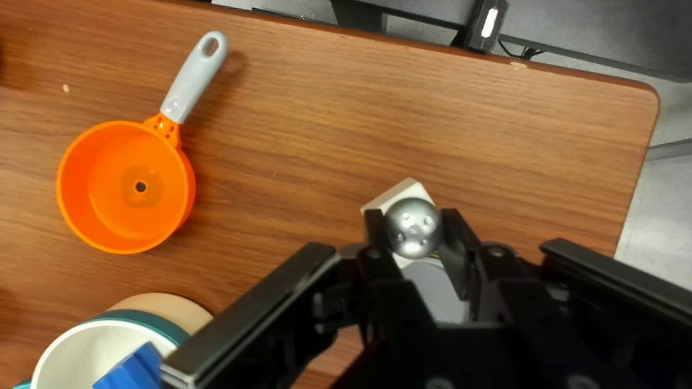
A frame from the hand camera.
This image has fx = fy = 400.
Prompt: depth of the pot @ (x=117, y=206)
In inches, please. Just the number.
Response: 11.5

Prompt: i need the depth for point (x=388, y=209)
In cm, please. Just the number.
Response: 16.6

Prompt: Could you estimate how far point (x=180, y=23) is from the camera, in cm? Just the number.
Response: 27.8

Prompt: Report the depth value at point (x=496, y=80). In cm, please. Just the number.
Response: 26.3

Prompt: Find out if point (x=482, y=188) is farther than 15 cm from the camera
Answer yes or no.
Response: Yes

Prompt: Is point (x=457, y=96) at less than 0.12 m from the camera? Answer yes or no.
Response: No

